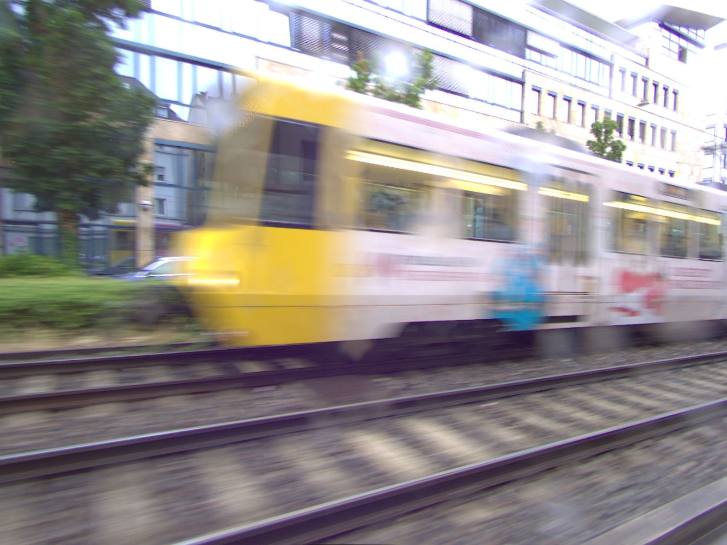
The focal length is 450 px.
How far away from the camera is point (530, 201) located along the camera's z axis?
25.2 ft

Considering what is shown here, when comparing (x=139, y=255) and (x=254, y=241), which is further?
(x=139, y=255)

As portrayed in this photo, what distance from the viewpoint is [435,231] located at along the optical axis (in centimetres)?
616

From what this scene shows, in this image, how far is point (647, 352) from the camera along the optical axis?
8.78 metres

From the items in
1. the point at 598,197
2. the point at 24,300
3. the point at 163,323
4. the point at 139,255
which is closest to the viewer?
the point at 24,300

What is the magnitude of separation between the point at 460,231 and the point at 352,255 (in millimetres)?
1803

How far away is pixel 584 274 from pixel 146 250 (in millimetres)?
15926

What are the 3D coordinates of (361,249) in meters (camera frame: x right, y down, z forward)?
(-0.03, -0.27, 5.57)

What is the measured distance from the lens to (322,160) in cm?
541

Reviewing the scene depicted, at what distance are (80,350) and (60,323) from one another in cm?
94

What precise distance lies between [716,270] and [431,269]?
8908 millimetres

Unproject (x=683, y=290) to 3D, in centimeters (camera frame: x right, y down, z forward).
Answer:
(707, 39, 1013)

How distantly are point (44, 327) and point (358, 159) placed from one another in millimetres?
5440

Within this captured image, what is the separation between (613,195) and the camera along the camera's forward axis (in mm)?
8512

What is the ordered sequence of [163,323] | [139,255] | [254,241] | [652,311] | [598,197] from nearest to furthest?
[254,241], [163,323], [598,197], [652,311], [139,255]

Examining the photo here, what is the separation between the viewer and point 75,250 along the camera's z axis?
13857mm

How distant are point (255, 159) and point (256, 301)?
90.0 inches

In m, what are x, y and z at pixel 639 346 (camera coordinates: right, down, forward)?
(5.66, 1.47, 9.38)

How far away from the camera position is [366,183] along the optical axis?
5569 mm

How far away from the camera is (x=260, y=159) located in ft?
22.0

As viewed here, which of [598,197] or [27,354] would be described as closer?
[27,354]

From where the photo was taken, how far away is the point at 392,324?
591 cm

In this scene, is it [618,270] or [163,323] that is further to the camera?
[618,270]
